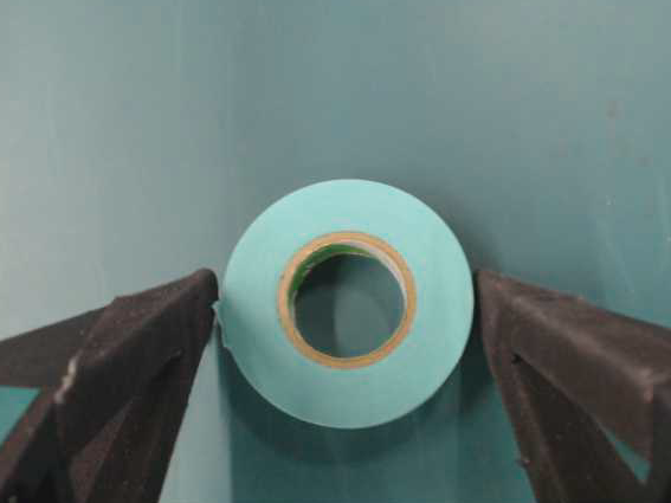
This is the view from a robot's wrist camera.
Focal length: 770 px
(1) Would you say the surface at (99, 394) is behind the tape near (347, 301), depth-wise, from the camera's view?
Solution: No.
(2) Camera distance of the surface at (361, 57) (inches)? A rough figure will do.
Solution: 7 inches.
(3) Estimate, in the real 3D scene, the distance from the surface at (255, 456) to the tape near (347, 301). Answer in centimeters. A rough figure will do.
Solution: 4 centimeters.
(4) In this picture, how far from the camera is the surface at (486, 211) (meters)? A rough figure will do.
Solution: 0.18 meters.
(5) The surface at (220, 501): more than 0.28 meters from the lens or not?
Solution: No.
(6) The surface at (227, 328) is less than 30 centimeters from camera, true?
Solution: Yes.
